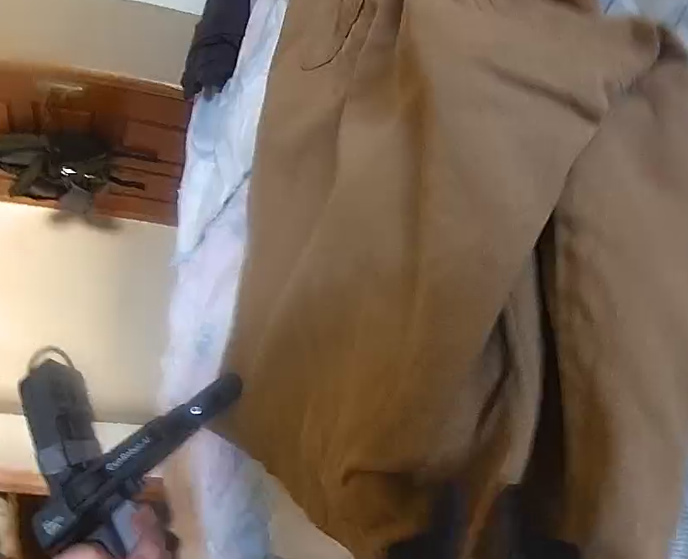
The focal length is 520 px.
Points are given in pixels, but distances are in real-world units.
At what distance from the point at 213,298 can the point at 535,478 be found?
39.2cm

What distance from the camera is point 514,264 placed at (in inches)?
4.79

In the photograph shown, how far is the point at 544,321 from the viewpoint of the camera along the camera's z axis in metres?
0.125

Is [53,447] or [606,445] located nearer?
[606,445]

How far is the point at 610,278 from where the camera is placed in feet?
0.369

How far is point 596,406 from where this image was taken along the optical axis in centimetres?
10.8

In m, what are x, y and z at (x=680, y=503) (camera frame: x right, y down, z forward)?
(0.078, 0.052, 0.096)

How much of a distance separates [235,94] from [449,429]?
0.485 metres

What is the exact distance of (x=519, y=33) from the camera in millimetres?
141

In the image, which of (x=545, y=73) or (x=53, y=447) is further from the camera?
(x=53, y=447)

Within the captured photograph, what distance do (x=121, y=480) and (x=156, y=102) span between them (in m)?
1.417

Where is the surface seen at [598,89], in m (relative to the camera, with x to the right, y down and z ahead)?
(0.065, -0.055, 0.124)

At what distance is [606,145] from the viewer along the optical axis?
12.3 cm

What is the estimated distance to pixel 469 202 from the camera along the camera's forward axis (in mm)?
130

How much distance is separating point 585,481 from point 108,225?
2326mm

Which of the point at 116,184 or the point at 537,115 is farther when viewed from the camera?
the point at 116,184

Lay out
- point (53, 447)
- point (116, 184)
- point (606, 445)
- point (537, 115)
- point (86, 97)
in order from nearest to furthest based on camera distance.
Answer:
1. point (606, 445)
2. point (537, 115)
3. point (53, 447)
4. point (86, 97)
5. point (116, 184)

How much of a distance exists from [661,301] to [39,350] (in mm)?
2299

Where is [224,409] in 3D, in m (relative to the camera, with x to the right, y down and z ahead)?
(-0.078, 0.079, 0.320)

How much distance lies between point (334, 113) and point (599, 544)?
0.243 metres

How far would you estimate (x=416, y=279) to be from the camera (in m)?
0.142

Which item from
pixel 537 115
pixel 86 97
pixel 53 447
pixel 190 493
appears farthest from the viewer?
pixel 86 97

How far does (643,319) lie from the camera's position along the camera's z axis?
107 mm
